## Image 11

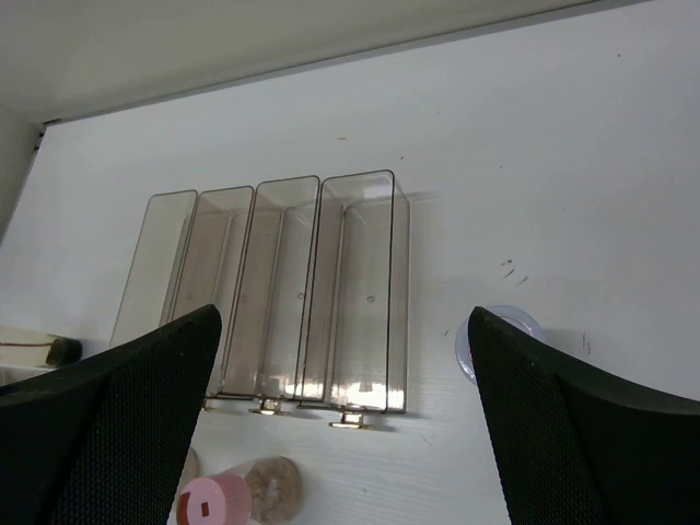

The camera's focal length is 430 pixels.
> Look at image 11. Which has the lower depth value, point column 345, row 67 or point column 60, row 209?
Comparing point column 345, row 67 with point column 60, row 209, the nearer to the camera is point column 345, row 67.
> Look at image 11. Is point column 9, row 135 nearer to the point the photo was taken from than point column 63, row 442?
No.
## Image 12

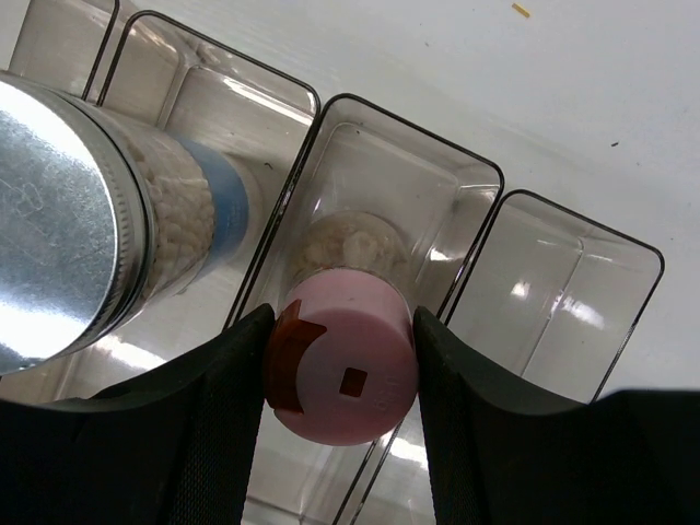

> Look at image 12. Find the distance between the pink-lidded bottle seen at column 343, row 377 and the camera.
The depth of the pink-lidded bottle seen at column 343, row 377 is 112 mm.
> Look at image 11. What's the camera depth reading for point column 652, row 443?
The range from the camera to point column 652, row 443 is 54 mm.
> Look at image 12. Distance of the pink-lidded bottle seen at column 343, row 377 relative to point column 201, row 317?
The distance separating point column 201, row 317 and the pink-lidded bottle seen at column 343, row 377 is roughly 149 mm.
